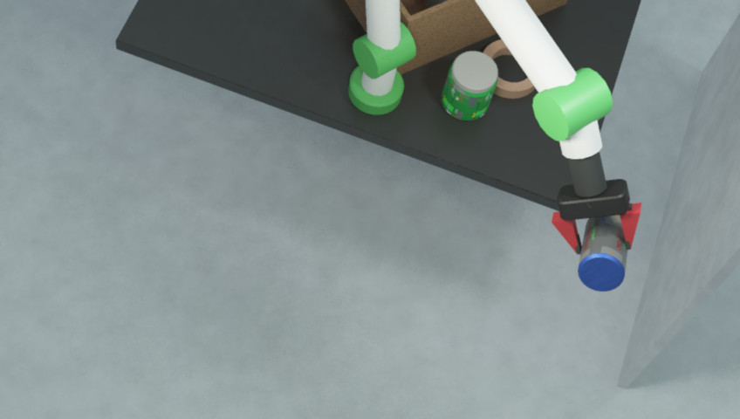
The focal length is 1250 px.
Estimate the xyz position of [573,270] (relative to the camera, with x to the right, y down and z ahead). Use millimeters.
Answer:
(461, 137, 2827)

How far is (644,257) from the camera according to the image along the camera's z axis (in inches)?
112.70

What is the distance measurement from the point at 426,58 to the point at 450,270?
677mm

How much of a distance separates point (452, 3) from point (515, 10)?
0.446 metres

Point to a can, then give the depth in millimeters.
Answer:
(603, 254), 1757 millimeters

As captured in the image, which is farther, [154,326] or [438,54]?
[154,326]

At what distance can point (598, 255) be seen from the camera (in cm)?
175.8

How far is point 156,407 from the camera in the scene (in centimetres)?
257.3

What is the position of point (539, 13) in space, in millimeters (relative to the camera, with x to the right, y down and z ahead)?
(319, -369, 2350)

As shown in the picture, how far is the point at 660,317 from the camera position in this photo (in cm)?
252.0

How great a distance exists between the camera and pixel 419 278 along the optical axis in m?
2.773

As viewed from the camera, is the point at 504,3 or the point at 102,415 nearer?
the point at 504,3

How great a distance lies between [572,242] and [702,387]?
106.9 centimetres

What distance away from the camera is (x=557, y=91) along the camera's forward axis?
1.678 metres

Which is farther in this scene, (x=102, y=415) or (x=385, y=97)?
(x=102, y=415)

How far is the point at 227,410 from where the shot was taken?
2587 mm

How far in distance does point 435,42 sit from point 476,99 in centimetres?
14.1

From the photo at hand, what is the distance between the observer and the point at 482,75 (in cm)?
215.2
